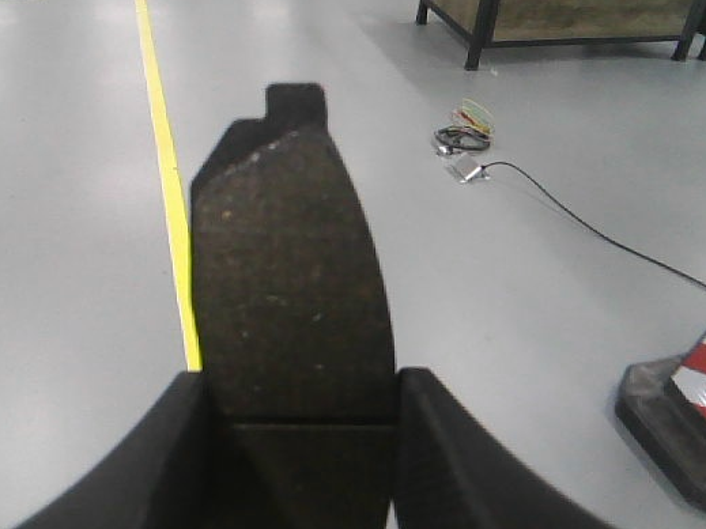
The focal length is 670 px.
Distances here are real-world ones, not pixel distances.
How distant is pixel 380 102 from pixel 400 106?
0.08 meters

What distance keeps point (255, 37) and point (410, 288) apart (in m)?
1.88

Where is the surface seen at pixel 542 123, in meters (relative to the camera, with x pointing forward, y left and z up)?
(2.589, -0.713, 0.537)

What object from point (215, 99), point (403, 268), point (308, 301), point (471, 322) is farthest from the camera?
point (215, 99)

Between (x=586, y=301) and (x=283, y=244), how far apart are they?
1750 mm

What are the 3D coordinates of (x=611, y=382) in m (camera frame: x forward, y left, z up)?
(1.533, -0.565, -0.260)

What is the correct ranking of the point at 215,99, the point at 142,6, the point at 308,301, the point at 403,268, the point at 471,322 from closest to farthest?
the point at 308,301 < the point at 471,322 < the point at 403,268 < the point at 215,99 < the point at 142,6

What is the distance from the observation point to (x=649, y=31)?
3.14 meters

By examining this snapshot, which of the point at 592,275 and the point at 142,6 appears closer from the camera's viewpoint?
the point at 592,275

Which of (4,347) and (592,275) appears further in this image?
(592,275)

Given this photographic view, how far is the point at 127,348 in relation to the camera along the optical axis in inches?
57.09

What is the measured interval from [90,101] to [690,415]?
2.14 metres

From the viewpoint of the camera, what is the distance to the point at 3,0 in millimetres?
3263

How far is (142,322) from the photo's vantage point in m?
1.52

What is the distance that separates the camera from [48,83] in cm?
251.8

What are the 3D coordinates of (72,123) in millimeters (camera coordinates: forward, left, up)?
(2271, 978, 494)

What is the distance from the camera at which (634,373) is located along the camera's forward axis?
58.64 inches

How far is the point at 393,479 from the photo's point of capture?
12.0 centimetres

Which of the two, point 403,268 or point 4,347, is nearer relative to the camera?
point 4,347

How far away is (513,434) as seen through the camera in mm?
1384

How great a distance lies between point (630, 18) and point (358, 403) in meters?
3.38

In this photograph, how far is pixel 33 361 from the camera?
1.40 m

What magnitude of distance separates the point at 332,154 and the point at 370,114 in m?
2.48
